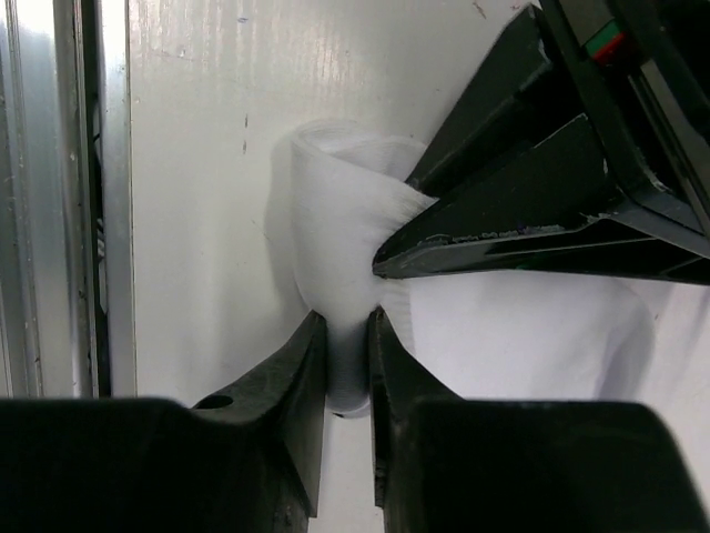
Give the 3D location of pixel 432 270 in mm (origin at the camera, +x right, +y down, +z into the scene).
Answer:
(22, 2, 141)

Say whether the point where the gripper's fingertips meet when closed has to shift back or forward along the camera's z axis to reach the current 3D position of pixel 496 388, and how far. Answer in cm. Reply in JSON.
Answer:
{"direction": "forward", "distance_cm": 4.8}

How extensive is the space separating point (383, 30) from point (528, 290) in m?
0.117

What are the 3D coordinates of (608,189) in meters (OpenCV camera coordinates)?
(0.044, -0.014, 0.078)

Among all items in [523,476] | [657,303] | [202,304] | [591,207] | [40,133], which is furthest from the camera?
[657,303]

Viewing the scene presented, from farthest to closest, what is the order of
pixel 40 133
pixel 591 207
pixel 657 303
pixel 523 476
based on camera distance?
pixel 657 303 > pixel 40 133 > pixel 591 207 > pixel 523 476

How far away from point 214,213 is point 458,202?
7.9 cm

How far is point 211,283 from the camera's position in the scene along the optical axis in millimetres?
147

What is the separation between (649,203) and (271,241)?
11.0cm

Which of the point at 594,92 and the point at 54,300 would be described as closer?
the point at 594,92

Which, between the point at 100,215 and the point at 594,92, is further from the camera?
the point at 100,215

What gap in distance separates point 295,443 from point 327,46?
0.388 feet

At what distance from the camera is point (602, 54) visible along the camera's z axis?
0.279 feet

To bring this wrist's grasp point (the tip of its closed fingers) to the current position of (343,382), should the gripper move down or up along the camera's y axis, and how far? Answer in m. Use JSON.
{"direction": "down", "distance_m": 0.019}

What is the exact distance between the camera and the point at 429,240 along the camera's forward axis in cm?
12.0

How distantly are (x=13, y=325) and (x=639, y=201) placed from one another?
0.168 metres

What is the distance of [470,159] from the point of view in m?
0.126

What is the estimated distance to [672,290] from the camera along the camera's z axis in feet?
0.699

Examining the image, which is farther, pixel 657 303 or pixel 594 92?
pixel 657 303

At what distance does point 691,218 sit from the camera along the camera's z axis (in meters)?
0.080

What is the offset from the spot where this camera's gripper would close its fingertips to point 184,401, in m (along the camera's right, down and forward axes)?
(-0.059, 0.031, 0.007)

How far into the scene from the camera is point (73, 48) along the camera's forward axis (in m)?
0.118

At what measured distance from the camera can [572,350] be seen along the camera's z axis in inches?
8.03

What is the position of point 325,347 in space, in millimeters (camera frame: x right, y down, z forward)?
(-11, 24, 125)

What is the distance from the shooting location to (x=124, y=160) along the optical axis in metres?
0.130

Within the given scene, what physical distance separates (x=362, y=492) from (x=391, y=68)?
173 mm

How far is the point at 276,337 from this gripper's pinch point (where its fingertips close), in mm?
30
